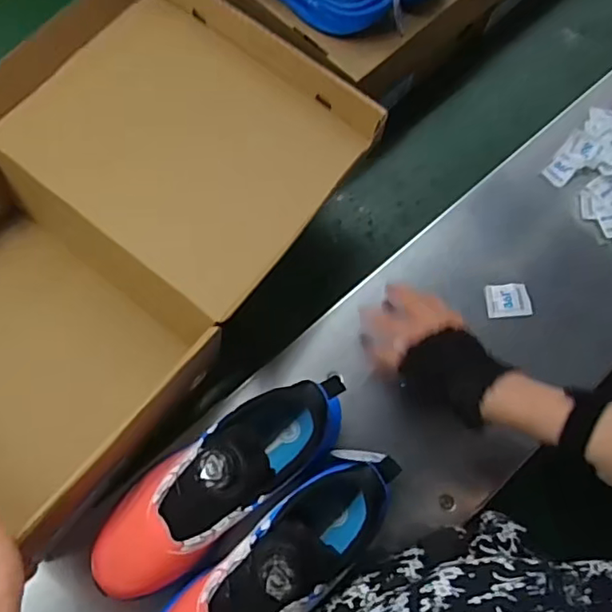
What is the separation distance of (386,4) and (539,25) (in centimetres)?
30.7

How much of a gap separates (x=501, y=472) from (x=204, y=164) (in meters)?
0.436

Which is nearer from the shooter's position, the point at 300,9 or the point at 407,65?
the point at 300,9

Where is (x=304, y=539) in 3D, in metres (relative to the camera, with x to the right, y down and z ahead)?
(-0.001, 0.169, 0.420)

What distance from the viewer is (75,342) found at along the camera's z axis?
60.9cm

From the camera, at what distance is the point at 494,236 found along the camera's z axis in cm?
66.0

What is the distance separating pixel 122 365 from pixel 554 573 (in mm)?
455

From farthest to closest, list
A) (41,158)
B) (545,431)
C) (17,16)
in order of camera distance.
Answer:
(17,16) → (41,158) → (545,431)

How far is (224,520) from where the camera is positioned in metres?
0.446

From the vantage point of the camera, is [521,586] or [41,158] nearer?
[521,586]

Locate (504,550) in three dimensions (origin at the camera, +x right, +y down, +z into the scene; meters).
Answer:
(0.156, 0.192, 0.456)

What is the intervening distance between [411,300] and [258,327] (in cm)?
18.9

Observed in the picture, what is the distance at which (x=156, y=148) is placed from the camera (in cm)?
58.5

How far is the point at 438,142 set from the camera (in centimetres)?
69.4

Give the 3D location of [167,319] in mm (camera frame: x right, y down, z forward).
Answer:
(-139, 14, 580)

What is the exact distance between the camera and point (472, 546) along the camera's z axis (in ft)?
1.516

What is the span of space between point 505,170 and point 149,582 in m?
0.547

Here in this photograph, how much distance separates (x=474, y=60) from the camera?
728 millimetres

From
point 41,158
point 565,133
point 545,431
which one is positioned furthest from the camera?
point 565,133

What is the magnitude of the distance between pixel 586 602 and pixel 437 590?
6.6 centimetres

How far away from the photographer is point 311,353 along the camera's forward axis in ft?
1.925

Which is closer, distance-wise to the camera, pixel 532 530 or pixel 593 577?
pixel 593 577

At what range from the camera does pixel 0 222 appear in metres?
0.626
